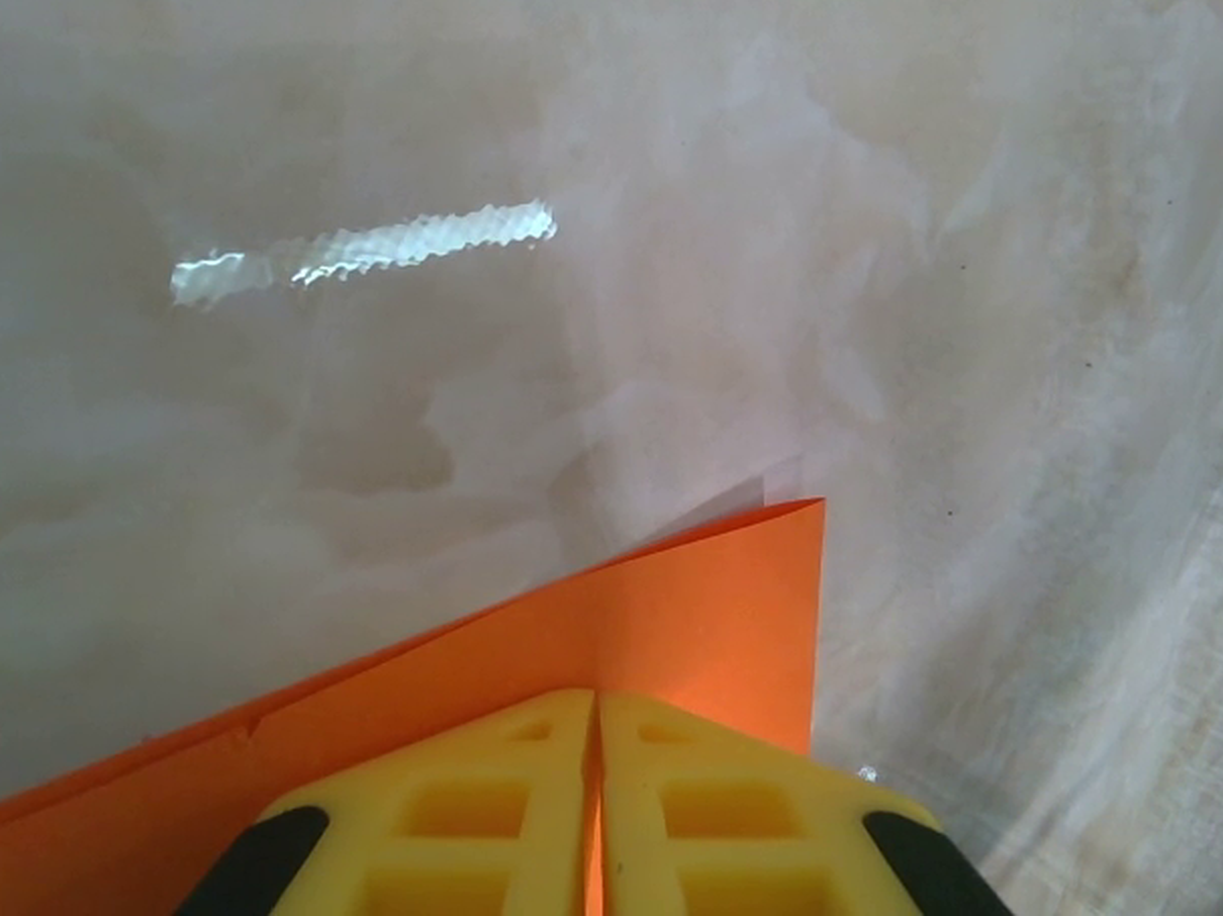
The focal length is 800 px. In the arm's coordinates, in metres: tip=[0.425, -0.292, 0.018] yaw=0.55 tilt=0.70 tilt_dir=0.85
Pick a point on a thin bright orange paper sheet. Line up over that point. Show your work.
Thin bright orange paper sheet: pixel (702, 621)
Where the gripper would land: (590, 724)
Offset right in the image ≈ 0.016 m
Offset up in the image ≈ 0.009 m
Image right, in the arm's axes = (cos(yaw), sin(yaw)) = (cos(0.55), sin(0.55)) = (0.853, 0.523)
Image up, in the arm's axes = (-sin(yaw), cos(yaw)) = (-0.523, 0.853)
Move = offset right · image right + offset up · image up = 0.016 · (0.853, 0.523) + 0.009 · (-0.523, 0.853) = (0.009, 0.016) m
Goal = tip + move = (0.425, -0.292) + (0.009, 0.016) = (0.434, -0.276) m
Distance to move = √(0.009² + 0.016²) = 0.018 m
Lined up already (within 0.02 m)? 0.018 < 0.02, so yes
